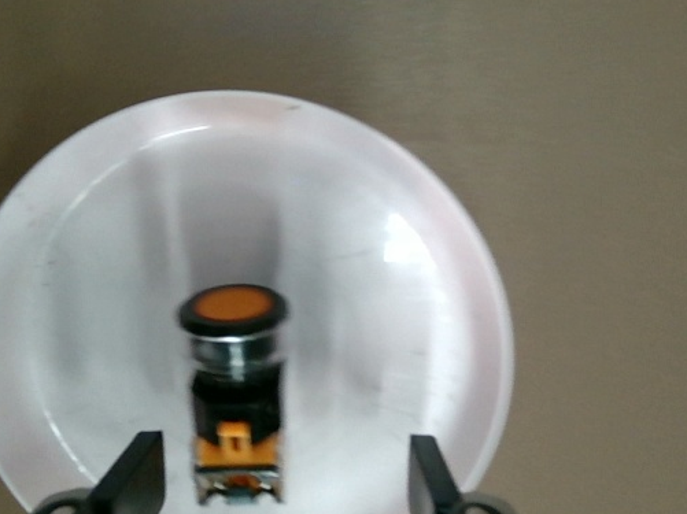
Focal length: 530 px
Operator: How far from the camera would you say the orange switch at [232, 394] is?
Robot: Around 6.3 inches.
Operator: Please estimate how far the orange switch at [232, 394] lies from pixel [550, 191].
Robot: Around 5.1 inches.
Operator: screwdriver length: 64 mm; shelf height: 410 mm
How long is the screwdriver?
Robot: 64 mm
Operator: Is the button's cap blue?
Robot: No, it's orange.
Operator: Estimate the distance between the camera and pixel [625, 70].
Robot: Around 7.2 inches.
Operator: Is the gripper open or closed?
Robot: The gripper is open.
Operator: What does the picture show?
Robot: An orange and black push button switch lies on a round, pale plate on a brownish surface, with two dark gripper fingers at the bottom edge.
